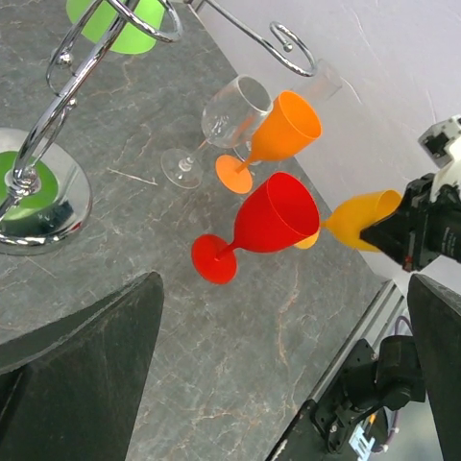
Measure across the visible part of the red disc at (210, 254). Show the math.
Actual size ≈ 7.4 cm
Endpoints: (200, 236), (227, 282)
Apparent size = √((227 − 200)² + (282 − 236)²) = 53 px
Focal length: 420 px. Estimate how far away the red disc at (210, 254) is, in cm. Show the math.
Depth = focal length × actual size / apparent size = 420 × 7.4 / 53 = 58.6 cm
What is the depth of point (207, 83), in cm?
76.1
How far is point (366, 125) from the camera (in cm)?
80.3
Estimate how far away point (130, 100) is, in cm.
61.1
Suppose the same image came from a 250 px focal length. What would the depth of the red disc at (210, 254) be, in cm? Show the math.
Depth = focal length × actual size / apparent size = 250 × 7.4 / 53 = 34.9 cm
